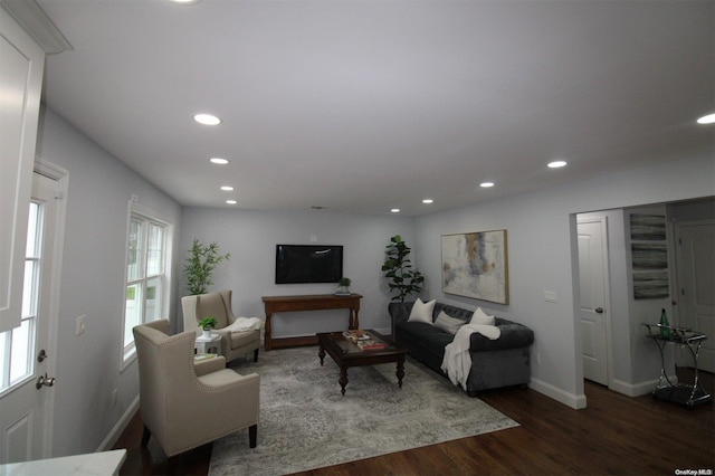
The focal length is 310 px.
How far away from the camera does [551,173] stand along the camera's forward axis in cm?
302

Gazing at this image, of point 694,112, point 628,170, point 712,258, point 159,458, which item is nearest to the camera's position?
point 694,112

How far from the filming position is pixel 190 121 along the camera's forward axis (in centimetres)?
186

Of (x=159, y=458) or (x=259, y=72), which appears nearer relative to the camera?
(x=259, y=72)

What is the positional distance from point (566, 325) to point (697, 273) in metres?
2.60

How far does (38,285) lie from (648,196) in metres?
4.47

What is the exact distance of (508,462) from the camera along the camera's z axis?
94.2 inches

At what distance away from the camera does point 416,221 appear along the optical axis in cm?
648

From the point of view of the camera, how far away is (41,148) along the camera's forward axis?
168cm

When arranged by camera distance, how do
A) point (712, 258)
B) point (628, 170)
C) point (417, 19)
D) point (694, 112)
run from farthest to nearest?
point (712, 258) → point (628, 170) → point (694, 112) → point (417, 19)

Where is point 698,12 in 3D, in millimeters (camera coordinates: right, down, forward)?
(1114, -735, 1025)

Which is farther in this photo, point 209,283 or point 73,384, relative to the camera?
point 209,283

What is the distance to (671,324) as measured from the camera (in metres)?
3.85

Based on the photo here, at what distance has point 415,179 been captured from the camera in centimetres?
327

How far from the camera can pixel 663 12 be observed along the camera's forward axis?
103 centimetres

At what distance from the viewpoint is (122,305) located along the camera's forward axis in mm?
2746

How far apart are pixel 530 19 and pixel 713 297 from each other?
539cm

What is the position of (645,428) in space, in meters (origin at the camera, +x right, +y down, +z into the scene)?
(2.61, 1.73, 2.85)

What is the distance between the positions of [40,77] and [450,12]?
4.55 ft

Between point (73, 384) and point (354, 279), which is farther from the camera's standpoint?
point (354, 279)

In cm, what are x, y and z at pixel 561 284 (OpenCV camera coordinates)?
(225, 51, 347)

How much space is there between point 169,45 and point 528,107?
66.4 inches

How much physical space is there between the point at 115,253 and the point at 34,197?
3.51 feet
